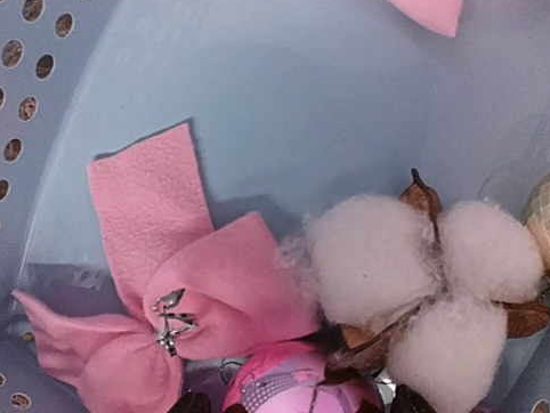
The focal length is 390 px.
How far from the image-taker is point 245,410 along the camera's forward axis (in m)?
0.085

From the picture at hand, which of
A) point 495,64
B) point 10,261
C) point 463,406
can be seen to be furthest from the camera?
point 10,261

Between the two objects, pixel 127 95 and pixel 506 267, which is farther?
pixel 127 95

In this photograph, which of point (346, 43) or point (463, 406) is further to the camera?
point (346, 43)

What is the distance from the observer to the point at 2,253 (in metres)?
0.123

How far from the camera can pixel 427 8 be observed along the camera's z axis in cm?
10.4

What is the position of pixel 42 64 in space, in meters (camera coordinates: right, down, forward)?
(-0.075, -0.046, 0.106)

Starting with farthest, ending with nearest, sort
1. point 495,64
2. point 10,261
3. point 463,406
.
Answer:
point 10,261
point 495,64
point 463,406

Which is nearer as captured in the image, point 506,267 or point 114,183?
point 506,267

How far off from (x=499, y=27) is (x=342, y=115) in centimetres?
6.3

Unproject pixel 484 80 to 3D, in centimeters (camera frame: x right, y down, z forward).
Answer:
(6.6, -4.1, 10.8)

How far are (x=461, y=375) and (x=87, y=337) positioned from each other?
11.7cm

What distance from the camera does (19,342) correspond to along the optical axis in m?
0.136

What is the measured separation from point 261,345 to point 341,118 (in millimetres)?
71

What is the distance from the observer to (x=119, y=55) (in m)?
0.125

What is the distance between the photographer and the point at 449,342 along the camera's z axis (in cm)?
8.4

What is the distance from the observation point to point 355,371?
3.61 inches

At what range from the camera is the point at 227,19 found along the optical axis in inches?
4.69

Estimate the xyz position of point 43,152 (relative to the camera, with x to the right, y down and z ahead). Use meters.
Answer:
(-0.084, -0.020, 0.125)

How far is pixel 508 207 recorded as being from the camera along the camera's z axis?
0.361ft

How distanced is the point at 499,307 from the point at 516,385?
5.3 centimetres

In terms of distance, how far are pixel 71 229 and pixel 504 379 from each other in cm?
16.4

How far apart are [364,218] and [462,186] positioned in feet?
0.130
